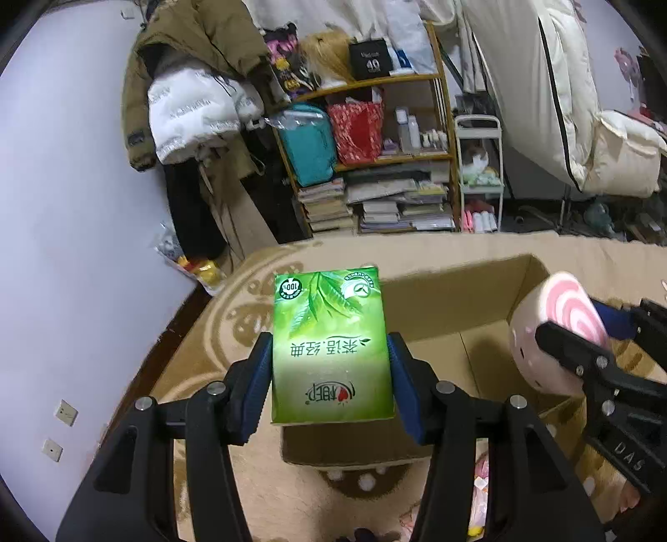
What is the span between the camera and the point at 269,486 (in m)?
0.190

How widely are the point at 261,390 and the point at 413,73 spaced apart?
1007 millimetres

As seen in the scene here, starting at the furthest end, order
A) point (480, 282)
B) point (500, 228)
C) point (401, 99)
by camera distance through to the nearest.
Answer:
1. point (500, 228)
2. point (401, 99)
3. point (480, 282)

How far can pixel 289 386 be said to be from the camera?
0.094 meters

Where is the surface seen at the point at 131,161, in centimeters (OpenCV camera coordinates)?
(-67.8, -37.8, 62.0)

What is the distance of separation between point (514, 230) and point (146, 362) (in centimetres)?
181.4

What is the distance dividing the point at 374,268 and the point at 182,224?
0.997m

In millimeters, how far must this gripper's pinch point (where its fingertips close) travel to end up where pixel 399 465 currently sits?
174

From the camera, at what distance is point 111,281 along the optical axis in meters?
0.753

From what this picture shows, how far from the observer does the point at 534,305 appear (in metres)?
0.113

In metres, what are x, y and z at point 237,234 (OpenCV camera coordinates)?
(-0.406, -0.166, 1.071)

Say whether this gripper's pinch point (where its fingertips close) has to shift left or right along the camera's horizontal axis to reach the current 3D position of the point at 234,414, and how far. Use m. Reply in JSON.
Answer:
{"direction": "left", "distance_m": 0.028}

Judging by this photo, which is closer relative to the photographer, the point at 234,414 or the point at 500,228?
the point at 234,414

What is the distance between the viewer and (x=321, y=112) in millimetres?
825

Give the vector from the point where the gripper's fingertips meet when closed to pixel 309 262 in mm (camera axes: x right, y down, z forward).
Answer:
(-39, -54, 356)

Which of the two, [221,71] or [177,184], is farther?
[177,184]

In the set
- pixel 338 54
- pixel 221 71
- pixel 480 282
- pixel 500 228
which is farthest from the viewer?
pixel 500 228

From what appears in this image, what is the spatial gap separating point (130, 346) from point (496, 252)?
1.273m

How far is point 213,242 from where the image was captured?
989 millimetres

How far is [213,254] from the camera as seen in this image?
3.305ft

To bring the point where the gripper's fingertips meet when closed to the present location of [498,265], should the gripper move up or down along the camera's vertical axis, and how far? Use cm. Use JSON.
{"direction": "up", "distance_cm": 4.1}

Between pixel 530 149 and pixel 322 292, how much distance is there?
2.890 feet

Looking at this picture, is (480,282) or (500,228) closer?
(480,282)

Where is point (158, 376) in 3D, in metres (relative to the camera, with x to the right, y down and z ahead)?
(-0.786, 0.477, 0.914)

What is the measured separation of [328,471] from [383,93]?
1068mm

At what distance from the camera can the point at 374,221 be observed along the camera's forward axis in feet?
3.558

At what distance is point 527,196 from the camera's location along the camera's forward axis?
41.23 inches
